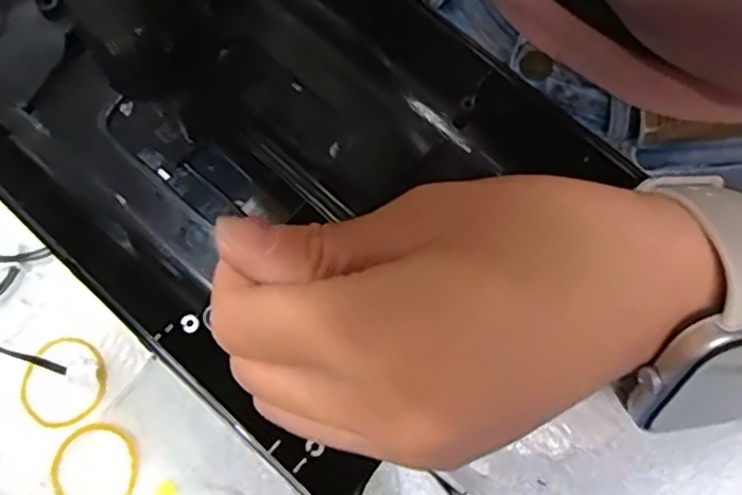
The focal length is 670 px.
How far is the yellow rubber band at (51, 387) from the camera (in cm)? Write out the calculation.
Edges: (63, 336), (63, 427)
Physical size ≈ 3.1 cm
Size in pixels = 427 - 336 = 91 px
Distance = focal length * physical size / size in pixels = 670 * 3.1 / 91 = 22.8 cm
